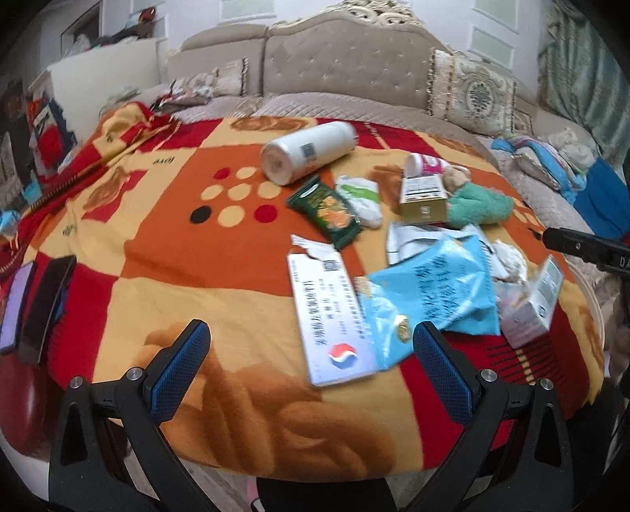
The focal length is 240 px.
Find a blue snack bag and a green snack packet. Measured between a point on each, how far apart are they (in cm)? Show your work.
Blue snack bag: at (443, 285), depth ≈ 16.4 cm
Green snack packet: at (315, 199), depth ≈ 25.6 cm
Gap in the image plane ≈ 12.6 cm
Depth gap = 25.6 − 16.4 = 9.2 cm
Total distance = √(gap in the image plane² + depth gap²) = √(12.6² + 9.2²) = 15.6 cm
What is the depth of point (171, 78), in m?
1.299
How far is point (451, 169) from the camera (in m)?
0.286
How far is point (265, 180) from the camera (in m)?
0.321
